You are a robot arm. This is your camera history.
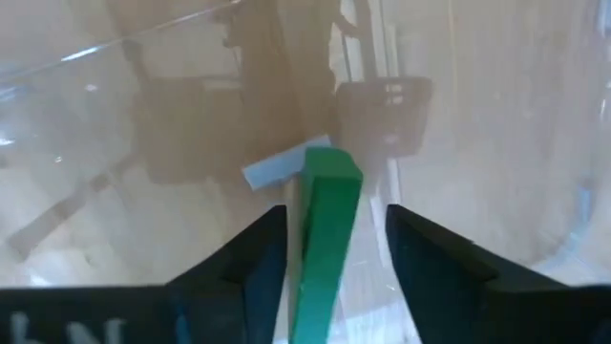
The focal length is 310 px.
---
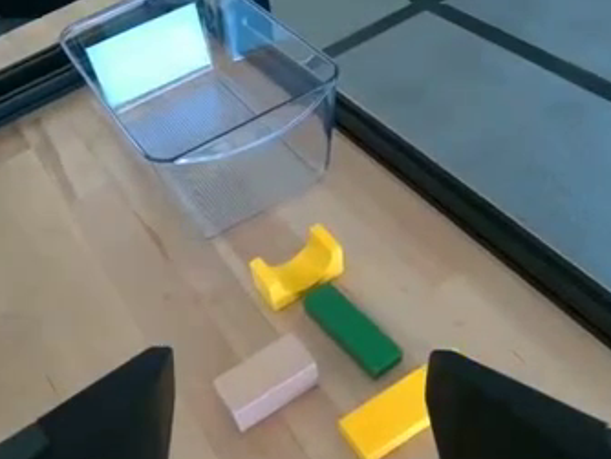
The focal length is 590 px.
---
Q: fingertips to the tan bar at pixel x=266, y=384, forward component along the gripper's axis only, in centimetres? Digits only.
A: 22.0
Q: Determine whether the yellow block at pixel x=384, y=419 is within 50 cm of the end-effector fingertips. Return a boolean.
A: True
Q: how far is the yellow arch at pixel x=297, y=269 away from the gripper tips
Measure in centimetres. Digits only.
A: 31.9
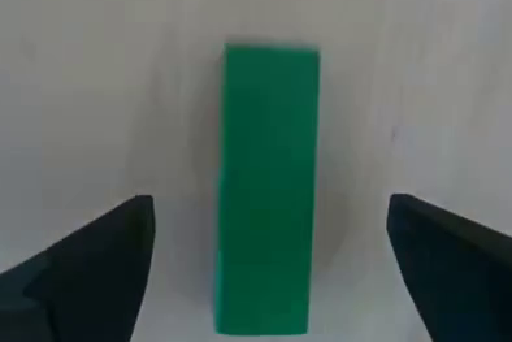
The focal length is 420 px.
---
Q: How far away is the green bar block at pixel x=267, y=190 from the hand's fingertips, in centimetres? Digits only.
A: 0.8
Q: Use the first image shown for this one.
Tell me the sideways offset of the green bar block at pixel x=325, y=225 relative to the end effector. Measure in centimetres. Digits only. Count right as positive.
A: -0.5
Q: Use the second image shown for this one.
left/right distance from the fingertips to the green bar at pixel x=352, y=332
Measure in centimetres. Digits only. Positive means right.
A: +6.1
